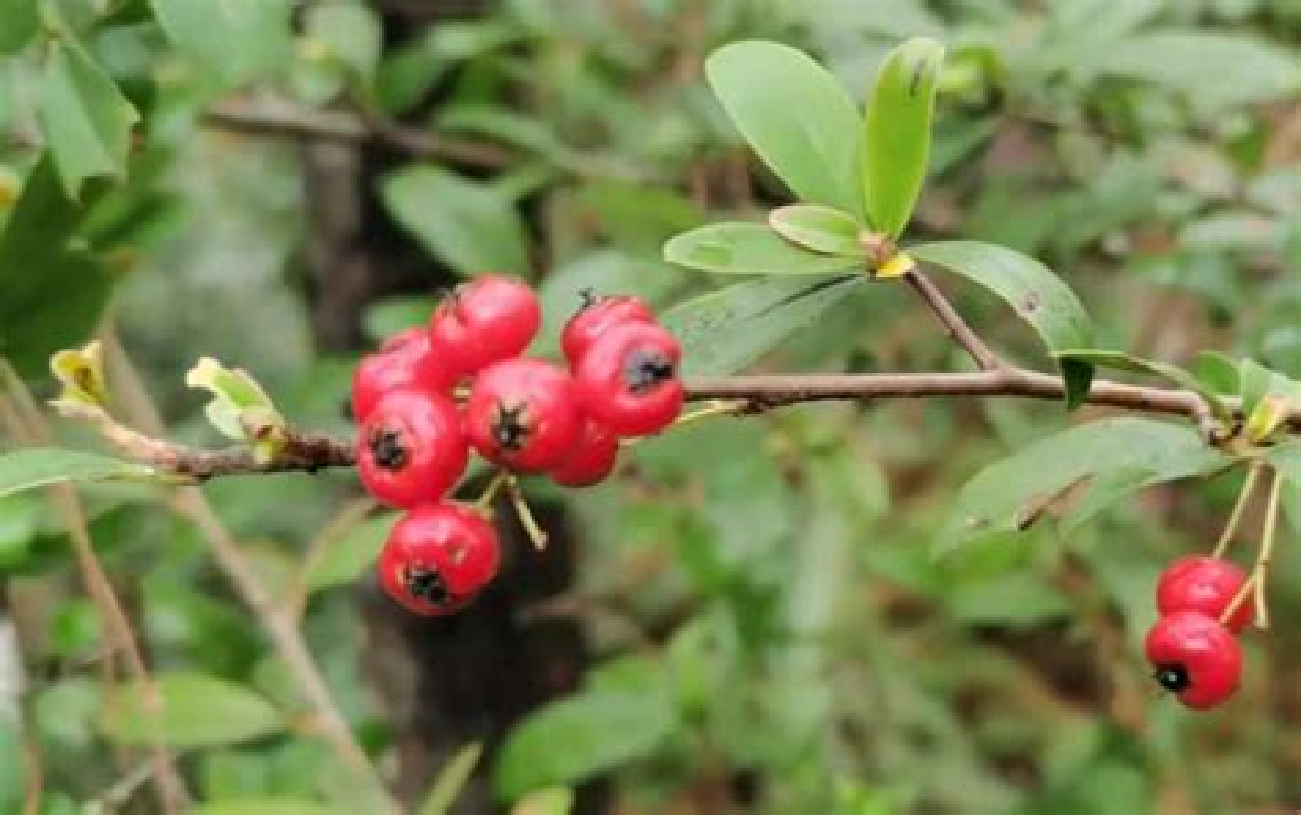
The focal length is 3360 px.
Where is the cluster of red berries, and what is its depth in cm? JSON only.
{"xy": [498, 421], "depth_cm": 18.8}
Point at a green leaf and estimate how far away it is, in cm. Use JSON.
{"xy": [1077, 476], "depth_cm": 21.7}
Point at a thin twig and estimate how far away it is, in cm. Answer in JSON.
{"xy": [248, 585], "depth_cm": 27.3}
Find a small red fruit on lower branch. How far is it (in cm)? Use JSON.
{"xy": [437, 558], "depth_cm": 19.5}
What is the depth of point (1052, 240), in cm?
31.4
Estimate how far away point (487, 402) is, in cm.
19.0
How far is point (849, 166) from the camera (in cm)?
21.1
